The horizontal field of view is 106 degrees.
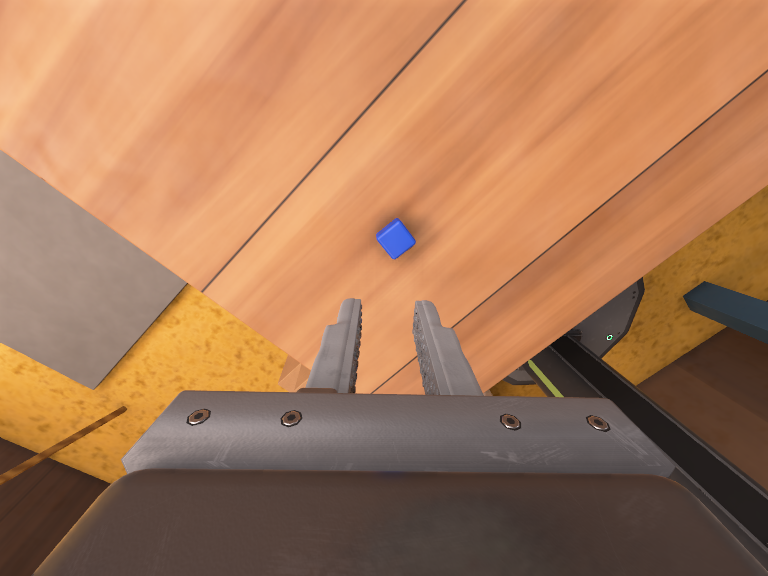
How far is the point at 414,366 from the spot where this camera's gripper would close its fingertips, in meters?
0.079

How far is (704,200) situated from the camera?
192 millimetres

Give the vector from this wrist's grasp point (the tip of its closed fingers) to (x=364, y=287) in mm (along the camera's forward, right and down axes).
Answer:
(32, -15, -16)

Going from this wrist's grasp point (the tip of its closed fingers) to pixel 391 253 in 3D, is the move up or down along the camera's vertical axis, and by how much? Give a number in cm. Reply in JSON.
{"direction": "up", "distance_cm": 3.6}

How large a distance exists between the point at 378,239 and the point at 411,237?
2.0 cm

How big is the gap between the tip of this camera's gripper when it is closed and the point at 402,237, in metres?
0.047

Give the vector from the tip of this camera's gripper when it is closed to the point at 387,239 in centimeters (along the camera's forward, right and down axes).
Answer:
(0.8, 0.0, -4.4)

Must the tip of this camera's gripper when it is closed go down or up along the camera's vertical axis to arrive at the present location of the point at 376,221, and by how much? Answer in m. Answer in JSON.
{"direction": "up", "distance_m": 0.056}

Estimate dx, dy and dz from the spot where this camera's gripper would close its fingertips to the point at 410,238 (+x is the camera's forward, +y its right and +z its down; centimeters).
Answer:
(0.9, 1.4, -4.4)

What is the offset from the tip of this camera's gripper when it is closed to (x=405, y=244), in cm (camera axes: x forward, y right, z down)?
(1.0, 1.1, -4.1)

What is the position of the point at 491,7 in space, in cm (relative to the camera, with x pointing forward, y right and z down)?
(14.3, 5.3, -13.7)

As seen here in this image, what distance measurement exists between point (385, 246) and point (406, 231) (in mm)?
15

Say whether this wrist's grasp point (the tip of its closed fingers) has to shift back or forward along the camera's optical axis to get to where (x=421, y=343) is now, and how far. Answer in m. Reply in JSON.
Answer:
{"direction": "back", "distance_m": 0.033}

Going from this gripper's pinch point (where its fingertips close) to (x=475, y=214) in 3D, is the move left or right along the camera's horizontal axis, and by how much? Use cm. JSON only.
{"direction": "right", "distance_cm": 5.5}

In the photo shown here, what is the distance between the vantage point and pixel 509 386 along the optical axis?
1242mm

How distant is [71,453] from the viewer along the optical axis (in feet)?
3.870

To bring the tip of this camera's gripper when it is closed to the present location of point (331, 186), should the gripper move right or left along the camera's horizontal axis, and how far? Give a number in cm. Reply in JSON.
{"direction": "left", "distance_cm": 3.2}

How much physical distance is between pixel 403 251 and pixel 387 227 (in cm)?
1.7

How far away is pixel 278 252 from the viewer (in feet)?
0.593

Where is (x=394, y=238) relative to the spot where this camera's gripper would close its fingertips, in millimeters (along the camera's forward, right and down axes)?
(8, 4, -44)
